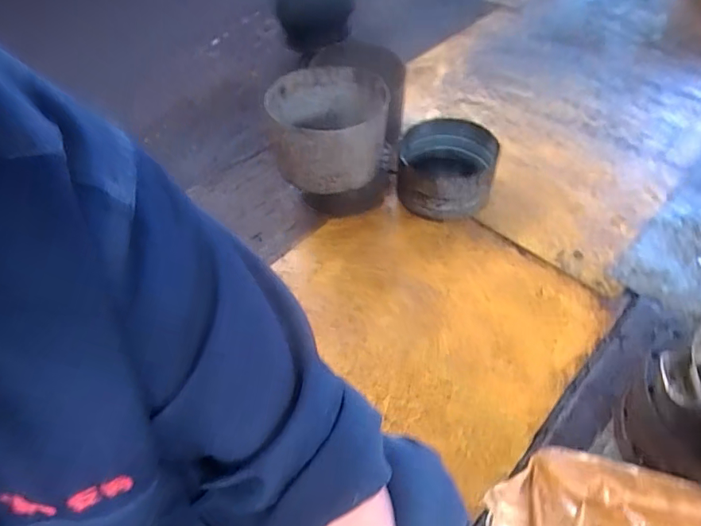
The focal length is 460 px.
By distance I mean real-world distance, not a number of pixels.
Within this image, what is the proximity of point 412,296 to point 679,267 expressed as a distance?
60.1cm

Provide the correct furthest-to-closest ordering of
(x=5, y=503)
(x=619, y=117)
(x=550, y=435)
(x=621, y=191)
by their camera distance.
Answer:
(x=619, y=117), (x=621, y=191), (x=550, y=435), (x=5, y=503)

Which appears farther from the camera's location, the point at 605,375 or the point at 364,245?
the point at 364,245

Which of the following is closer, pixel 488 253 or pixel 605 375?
pixel 605 375

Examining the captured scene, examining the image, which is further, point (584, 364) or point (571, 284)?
point (571, 284)

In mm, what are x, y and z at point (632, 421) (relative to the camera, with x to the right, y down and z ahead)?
(481, 271, 781)

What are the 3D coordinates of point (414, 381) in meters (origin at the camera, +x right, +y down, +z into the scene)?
(0.128, 0.238, 0.916)

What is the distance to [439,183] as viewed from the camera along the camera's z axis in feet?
3.546

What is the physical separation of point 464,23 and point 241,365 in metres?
1.906

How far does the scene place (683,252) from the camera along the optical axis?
1.053m

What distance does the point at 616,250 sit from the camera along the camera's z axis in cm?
105.3

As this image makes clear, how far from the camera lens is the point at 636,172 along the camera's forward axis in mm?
1199

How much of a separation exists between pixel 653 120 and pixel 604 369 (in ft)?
2.783

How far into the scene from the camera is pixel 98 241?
6.89 inches

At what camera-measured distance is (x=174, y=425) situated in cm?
24.2

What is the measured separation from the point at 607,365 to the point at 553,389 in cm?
11.1

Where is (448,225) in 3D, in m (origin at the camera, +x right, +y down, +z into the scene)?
(0.245, -0.094, 1.143)

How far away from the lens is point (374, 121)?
994mm

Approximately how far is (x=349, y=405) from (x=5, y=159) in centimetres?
25.2

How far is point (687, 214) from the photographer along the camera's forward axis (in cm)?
112.1

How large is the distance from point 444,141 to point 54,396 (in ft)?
3.844

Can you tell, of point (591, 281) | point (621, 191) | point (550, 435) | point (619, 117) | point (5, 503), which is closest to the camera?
point (5, 503)

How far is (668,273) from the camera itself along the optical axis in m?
1.021
